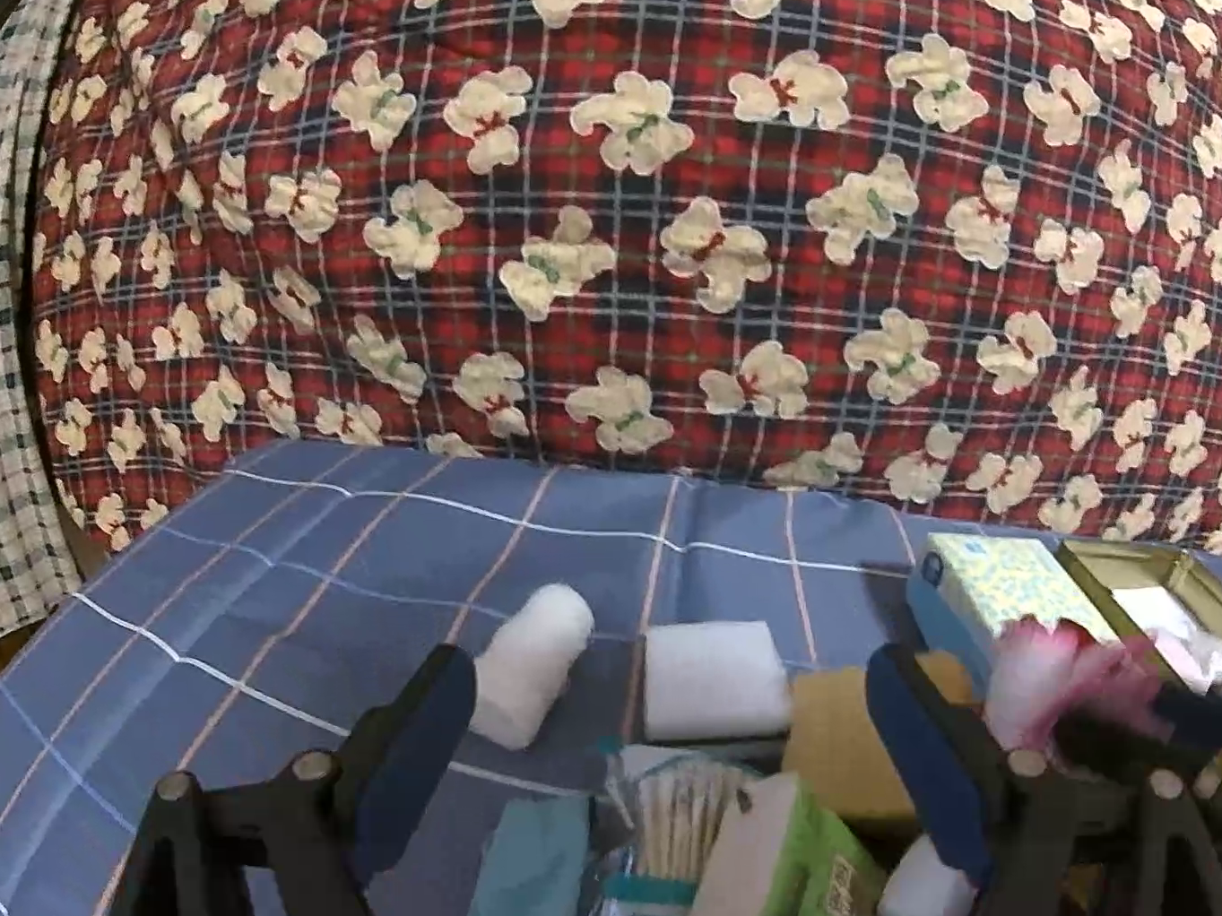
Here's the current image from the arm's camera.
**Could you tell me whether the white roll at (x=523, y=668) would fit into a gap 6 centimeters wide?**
yes

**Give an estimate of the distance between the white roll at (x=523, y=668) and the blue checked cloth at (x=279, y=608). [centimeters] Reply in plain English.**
Measured point to point, the white roll at (x=523, y=668) and the blue checked cloth at (x=279, y=608) are 15.1 centimeters apart.

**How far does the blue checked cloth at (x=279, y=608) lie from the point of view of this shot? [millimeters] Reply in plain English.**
From the lens, the blue checked cloth at (x=279, y=608) is about 232 millimeters away.

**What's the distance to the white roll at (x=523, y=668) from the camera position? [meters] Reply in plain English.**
The range from the camera to the white roll at (x=523, y=668) is 0.204 meters.

